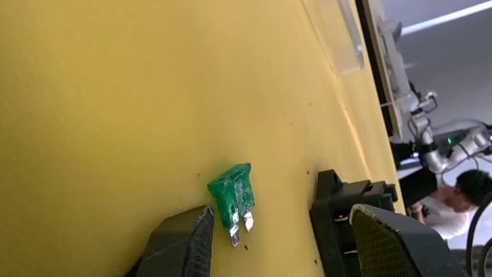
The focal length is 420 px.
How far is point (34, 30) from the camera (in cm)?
7.4
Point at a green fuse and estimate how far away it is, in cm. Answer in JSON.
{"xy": [233, 195], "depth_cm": 11.2}
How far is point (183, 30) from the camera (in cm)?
12.0
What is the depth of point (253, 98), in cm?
15.5
